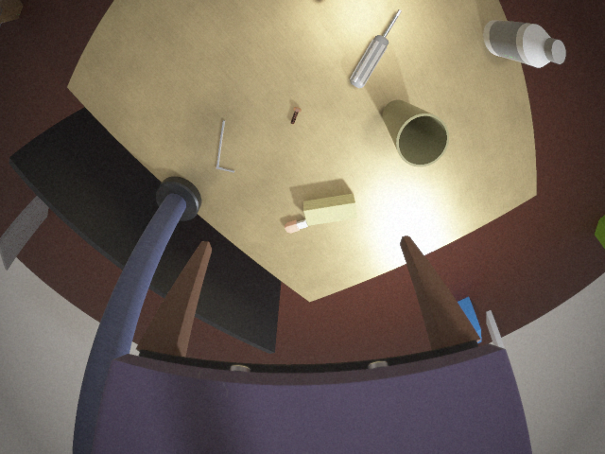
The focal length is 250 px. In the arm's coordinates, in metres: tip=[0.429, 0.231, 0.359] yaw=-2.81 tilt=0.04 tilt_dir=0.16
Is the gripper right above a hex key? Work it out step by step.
Hex key: pixel (219, 149)
Spot straight below the gripper: (308, 98)
Gap right in the picture ≈ -0.139 m
Gap up in the picture ≈ -0.071 m
Picture right, in the arm's axes = (cos(yaw), sin(yaw)) = (cos(-2.81), sin(-2.81)) = (-0.946, -0.326)
Picture up, in the arm's axes = (-sin(yaw), cos(yaw)) = (0.326, -0.946)
Move = gap right × picture right + gap up × picture up = -0.139 × (-0.946, -0.326) + (-0.071) × (0.326, -0.946) = (0.108, 0.112) m
Target = tip + move = (0.429, 0.231) + (0.108, 0.112) = (0.537, 0.343) m
Length of the move = √(0.108² + 0.112²) = 0.156 m
Lined up (within 0.02 m)? 0.156 ≥ 0.02, so no
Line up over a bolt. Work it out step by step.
Bolt: pixel (295, 114)
Spot straight below the gripper: (308, 98)
Gap right in the picture ≈ -0.018 m
Gap up in the picture ≈ -0.021 m
Picture right, in the arm's axes = (cos(yaw), sin(yaw)) = (cos(-2.81), sin(-2.81)) = (-0.946, -0.326)
Picture up, in the arm's axes = (-sin(yaw), cos(yaw)) = (0.326, -0.946)
Move = gap right × picture right + gap up × picture up = -0.018 × (-0.946, -0.326) + (-0.021) × (0.326, -0.946) = (0.010, 0.026) m
Target = tip + move = (0.429, 0.231) + (0.010, 0.026) = (0.439, 0.257) m
Length of the move = √(0.010² + 0.026²) = 0.028 m
Lined up to begin with (within 0.02 m)? 0.028 ≥ 0.02, so no
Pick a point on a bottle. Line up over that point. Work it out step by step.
Bottle: pixel (514, 50)
Spot straight below the gripper: (308, 98)
Gap right in the picture ≈ 0.260 m
Gap up in the picture ≈ 0.118 m
Picture right, in the arm's axes = (cos(yaw), sin(yaw)) = (cos(-2.81), sin(-2.81)) = (-0.946, -0.326)
Picture up, in the arm's axes = (-sin(yaw), cos(yaw)) = (0.326, -0.946)
Move = gap right × picture right + gap up × picture up = 0.260 × (-0.946, -0.326) + 0.118 × (0.326, -0.946) = (-0.207, -0.196) m
Target = tip + move = (0.429, 0.231) + (-0.207, -0.196) = (0.222, 0.035) m
Length of the move = √((-0.207)² + (-0.196)²) = 0.285 m
Lined up to begin with (within 0.02 m)? 0.285 ≥ 0.02, so no
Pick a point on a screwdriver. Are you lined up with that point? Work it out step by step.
Screwdriver: pixel (371, 57)
Spot straight below the gripper: (308, 98)
Gap right in the picture ≈ 0.080 m
Gap up in the picture ≈ 0.063 m
Picture right, in the arm's axes = (cos(yaw), sin(yaw)) = (cos(-2.81), sin(-2.81)) = (-0.946, -0.326)
Picture up, in the arm's axes = (-sin(yaw), cos(yaw)) = (0.326, -0.946)
Move = gap right × picture right + gap up × picture up = 0.080 × (-0.946, -0.326) + 0.063 × (0.326, -0.946) = (-0.055, -0.086) m
Target = tip + move = (0.429, 0.231) + (-0.055, -0.086) = (0.374, 0.145) m
Length of the move = √((-0.055)² + (-0.086)²) = 0.102 m
Lined up (within 0.02 m)? 0.102 ≥ 0.02, so no
